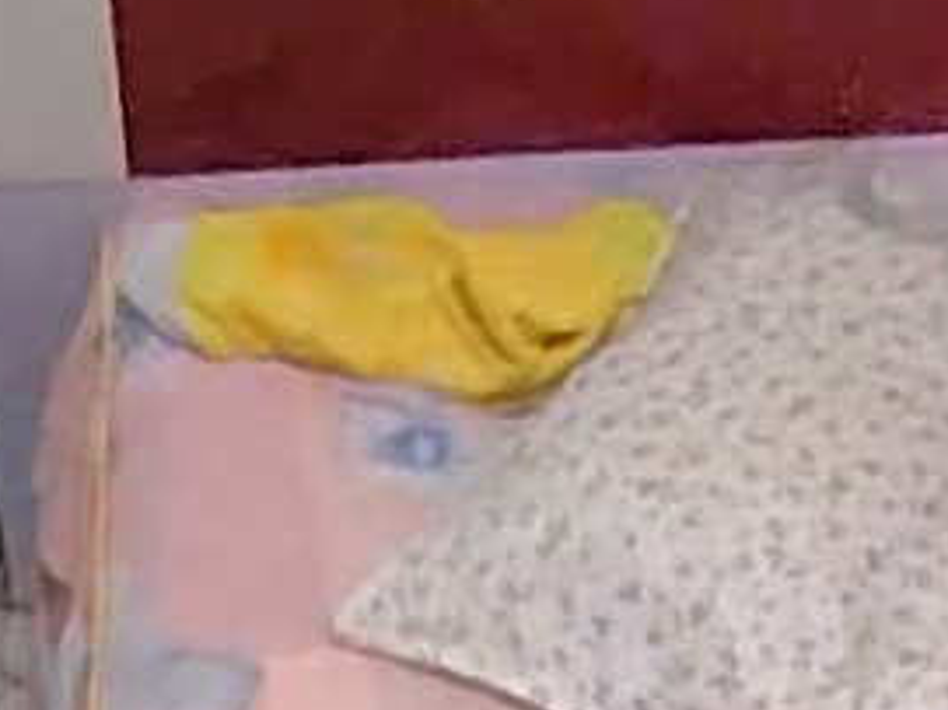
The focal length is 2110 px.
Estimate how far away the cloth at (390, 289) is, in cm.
141.2
